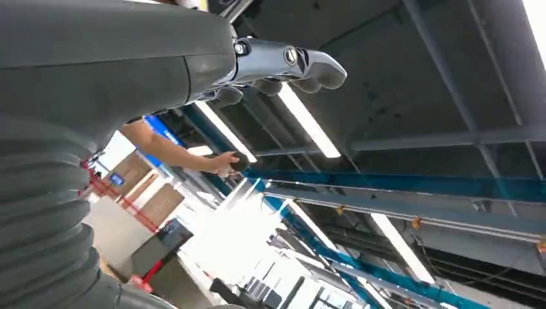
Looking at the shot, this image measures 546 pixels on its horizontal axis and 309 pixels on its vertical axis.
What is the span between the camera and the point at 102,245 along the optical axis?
5.358 ft

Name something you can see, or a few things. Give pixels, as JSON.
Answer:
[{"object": "card", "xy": [237, 165]}]
